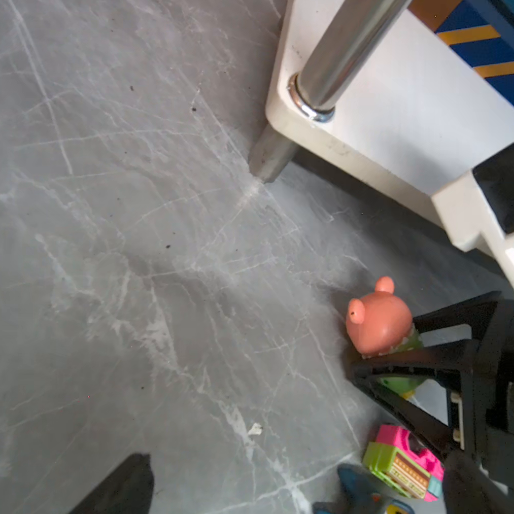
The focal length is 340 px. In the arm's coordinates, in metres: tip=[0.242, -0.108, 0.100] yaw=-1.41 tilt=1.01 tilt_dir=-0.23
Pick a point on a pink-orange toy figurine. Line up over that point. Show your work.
Pink-orange toy figurine: at (382, 331)
Spot straight below the gripper: (195, 463)
Error right in the image ~ 0.095 m
Error up in the image ~ 0.066 m
Image right, in the arm's axes = (cos(yaw), sin(yaw)) = (cos(-1.41), sin(-1.41)) = (0.160, -0.987)
Image up, in the arm's axes = (-sin(yaw), cos(yaw)) = (0.987, 0.160)
Move = error right * image right + error up * image up = 0.095 * (0.160, -0.987) + 0.066 * (0.987, 0.160) = (0.080, -0.083) m
Goal = tip + move = (0.242, -0.108) + (0.080, -0.083) = (0.322, -0.191) m
Length of the move = sqrt(0.080**2 + (-0.083)**2) = 0.115 m
Lined up already (within 0.02 m)? 0.115 >= 0.02, so no
